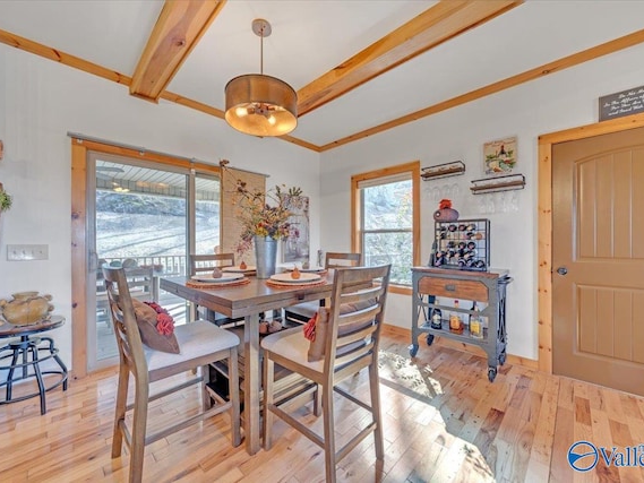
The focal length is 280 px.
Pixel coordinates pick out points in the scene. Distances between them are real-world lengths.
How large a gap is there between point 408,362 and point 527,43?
9.27ft

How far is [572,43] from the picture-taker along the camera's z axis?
84.8 inches

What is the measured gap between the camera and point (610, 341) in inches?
86.7

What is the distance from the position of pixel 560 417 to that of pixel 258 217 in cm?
237

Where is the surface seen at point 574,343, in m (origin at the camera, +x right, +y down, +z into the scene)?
(2.10, 0.85, 2.35)

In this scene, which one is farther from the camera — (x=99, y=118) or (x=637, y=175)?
(x=99, y=118)

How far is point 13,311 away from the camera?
194cm

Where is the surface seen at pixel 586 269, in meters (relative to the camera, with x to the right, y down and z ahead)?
(2.17, 0.23, 2.30)

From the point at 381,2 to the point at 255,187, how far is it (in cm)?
236

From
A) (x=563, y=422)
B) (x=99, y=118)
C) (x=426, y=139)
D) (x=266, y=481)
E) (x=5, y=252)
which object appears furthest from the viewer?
(x=426, y=139)

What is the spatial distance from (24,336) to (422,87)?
3.89 m

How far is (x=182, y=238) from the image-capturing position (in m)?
3.07

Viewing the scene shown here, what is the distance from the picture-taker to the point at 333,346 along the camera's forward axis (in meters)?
1.27

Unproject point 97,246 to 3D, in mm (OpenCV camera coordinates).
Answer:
(-2009, 40, 2533)

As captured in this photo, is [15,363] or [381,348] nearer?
[15,363]

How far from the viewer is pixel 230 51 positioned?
2.27m

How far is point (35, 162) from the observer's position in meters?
2.22

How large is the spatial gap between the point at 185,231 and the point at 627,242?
3935mm

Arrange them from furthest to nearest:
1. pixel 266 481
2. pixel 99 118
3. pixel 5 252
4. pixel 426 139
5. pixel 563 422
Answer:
pixel 426 139, pixel 99 118, pixel 5 252, pixel 563 422, pixel 266 481

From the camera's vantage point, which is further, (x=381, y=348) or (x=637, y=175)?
(x=381, y=348)

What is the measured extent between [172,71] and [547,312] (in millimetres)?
3804

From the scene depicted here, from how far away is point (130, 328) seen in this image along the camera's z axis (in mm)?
1238

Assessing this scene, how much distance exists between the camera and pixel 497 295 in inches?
93.4
